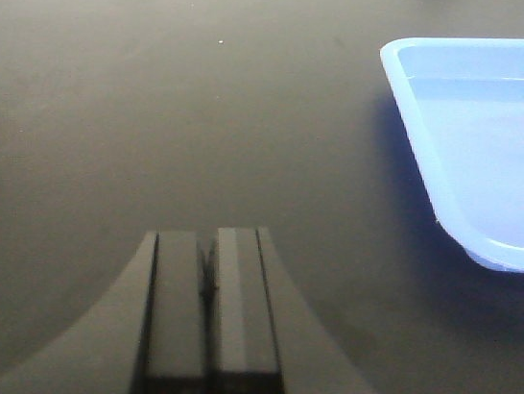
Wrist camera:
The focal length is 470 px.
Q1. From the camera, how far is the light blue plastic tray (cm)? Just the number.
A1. 39.3

